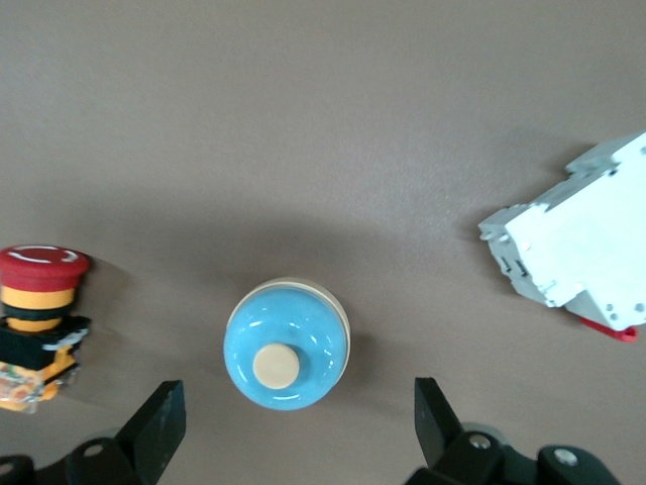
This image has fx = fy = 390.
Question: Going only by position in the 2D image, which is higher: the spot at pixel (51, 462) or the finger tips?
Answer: the finger tips

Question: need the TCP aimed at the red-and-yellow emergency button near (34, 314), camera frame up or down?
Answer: up

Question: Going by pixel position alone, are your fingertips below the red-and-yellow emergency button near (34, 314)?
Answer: yes

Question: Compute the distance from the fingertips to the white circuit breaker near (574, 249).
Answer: 13.0 centimetres

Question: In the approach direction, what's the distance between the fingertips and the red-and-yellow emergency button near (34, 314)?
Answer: 2.5 centimetres

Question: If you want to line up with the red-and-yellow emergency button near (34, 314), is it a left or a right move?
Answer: left

